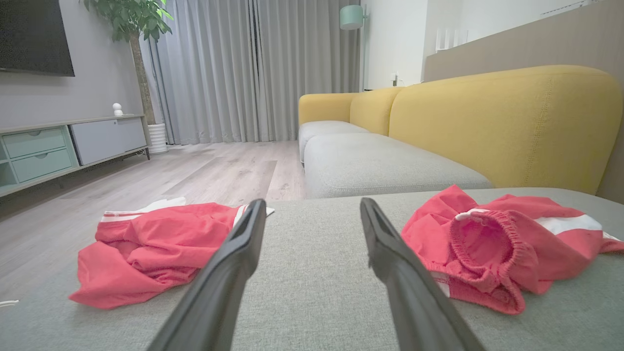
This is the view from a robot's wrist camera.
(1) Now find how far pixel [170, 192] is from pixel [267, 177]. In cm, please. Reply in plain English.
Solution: Pixel [170, 192] lies at a distance from pixel [267, 177] of about 70.8 centimetres.
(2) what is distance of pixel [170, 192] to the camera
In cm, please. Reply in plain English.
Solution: Seen from the camera, pixel [170, 192] lies at a depth of 168.2 centimetres.
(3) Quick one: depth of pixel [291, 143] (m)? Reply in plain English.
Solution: In camera coordinates, pixel [291, 143] has a depth of 3.555 metres.
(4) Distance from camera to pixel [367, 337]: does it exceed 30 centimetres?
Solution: No
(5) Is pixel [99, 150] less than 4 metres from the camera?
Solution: Yes
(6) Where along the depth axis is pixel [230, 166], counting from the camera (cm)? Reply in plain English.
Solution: The distance between the lens and pixel [230, 166] is 236.1 centimetres.
